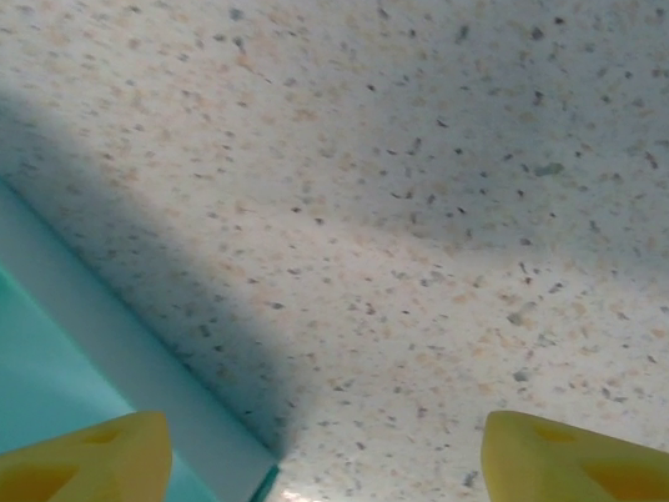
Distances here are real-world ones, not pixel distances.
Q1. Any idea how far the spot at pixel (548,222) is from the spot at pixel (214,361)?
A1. Close to 116 mm.

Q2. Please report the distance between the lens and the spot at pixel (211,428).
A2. Close to 151 mm.

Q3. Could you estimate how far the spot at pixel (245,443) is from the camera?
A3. It's 159 mm away.

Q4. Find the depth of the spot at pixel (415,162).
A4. 149 mm.

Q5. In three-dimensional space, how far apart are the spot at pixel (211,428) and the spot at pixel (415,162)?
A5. The distance is about 104 mm.

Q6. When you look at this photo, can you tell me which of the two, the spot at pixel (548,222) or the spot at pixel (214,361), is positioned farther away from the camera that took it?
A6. That would be the spot at pixel (214,361).

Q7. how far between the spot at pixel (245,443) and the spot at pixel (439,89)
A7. That's roughly 127 mm.

